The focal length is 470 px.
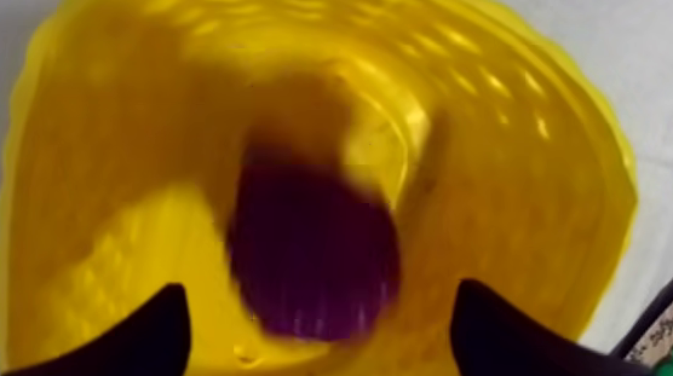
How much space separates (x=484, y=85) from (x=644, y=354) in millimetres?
252

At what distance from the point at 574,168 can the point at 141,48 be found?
16.1 cm

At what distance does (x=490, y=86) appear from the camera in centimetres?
17.1

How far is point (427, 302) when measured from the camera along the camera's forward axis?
22.4cm

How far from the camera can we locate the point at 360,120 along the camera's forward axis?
0.225 m

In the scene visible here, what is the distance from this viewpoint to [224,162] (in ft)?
0.746

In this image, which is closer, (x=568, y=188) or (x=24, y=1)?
(x=568, y=188)

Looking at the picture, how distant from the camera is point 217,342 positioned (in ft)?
0.833

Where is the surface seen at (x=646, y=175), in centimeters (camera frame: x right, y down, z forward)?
(19.3, -0.9, 24.4)

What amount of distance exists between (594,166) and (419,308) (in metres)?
0.123

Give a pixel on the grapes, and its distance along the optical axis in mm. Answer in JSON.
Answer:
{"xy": [311, 259], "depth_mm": 199}

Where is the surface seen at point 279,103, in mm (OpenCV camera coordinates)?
(-27, -41, 221)

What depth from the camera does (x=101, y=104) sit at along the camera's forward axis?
0.152 meters

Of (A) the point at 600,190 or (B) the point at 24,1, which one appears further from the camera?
(B) the point at 24,1

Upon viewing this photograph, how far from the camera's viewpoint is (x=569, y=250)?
14.7 centimetres

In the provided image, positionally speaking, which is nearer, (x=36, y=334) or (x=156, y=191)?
(x=36, y=334)

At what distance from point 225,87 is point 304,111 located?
0.130 ft

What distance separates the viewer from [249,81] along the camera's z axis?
8.55 inches
